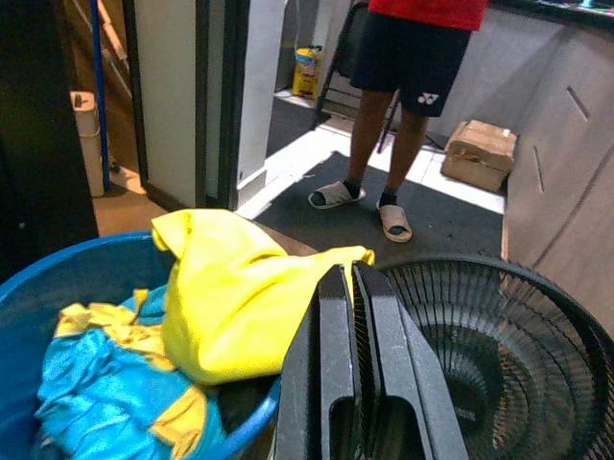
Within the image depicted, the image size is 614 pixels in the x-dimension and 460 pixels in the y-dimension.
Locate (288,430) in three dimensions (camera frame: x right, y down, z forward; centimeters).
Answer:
(-0.3, 3.4, 6.5)

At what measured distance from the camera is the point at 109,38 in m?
1.277

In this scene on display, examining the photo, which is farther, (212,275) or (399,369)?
(212,275)

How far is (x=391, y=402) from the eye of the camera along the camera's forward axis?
0.069 meters

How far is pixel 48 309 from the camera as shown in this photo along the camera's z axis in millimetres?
437

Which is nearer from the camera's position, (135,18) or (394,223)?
(135,18)

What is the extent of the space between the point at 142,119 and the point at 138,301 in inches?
35.73

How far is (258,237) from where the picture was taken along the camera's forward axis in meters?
0.469

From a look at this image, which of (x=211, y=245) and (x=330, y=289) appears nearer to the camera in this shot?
(x=330, y=289)

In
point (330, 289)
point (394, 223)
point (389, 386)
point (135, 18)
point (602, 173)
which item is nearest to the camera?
point (389, 386)

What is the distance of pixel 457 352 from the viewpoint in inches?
16.60

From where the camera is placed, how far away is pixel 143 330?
1.619ft

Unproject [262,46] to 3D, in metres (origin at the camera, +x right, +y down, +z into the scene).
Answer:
(-0.134, -0.554, 1.177)

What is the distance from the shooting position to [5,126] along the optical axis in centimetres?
41.0

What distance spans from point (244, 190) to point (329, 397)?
138.7cm

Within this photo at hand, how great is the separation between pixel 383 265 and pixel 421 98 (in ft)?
3.279

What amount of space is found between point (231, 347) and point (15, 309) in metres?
0.229

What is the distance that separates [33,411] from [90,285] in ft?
0.476

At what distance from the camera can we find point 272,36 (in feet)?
3.967

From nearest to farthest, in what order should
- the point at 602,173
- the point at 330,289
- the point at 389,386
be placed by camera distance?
1. the point at 389,386
2. the point at 330,289
3. the point at 602,173

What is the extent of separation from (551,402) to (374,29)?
1127 mm

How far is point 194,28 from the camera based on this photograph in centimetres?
97.7

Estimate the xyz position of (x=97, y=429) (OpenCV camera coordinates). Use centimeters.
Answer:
(-21.4, 20.7, 39.7)
